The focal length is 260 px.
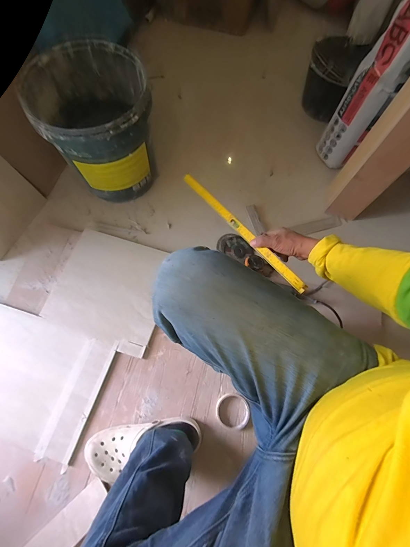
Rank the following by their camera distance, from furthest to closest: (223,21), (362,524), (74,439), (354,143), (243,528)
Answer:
(223,21) > (354,143) > (74,439) > (243,528) > (362,524)

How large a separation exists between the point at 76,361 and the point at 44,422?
15.7 centimetres

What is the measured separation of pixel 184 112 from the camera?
3.718ft

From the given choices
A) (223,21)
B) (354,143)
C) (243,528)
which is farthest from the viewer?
(223,21)

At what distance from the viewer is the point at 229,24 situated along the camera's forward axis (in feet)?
3.96

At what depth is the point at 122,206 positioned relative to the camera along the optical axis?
0.90m

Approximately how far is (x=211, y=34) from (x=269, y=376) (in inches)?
59.14

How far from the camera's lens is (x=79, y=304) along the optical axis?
754 mm

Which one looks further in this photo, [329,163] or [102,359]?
[329,163]

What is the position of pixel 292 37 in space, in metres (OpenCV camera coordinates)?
(0.416, -1.121, 1.232)

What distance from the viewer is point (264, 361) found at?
321 mm

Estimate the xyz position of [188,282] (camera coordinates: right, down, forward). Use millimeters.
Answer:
(-19, 10, 299)

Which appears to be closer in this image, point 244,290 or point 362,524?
point 362,524

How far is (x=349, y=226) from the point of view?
2.926 ft

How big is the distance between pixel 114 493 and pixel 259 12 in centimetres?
176.3

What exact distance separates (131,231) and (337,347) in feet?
2.32

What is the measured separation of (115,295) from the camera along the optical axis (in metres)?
0.76

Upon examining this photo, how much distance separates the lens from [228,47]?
122.2cm

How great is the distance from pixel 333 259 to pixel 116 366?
1.989 feet

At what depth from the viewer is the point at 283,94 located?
1053 mm

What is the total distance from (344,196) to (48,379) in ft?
3.27

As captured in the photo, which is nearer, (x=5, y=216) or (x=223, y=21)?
(x=5, y=216)

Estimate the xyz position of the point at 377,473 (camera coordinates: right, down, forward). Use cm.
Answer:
(14.2, 16.4, 21.2)
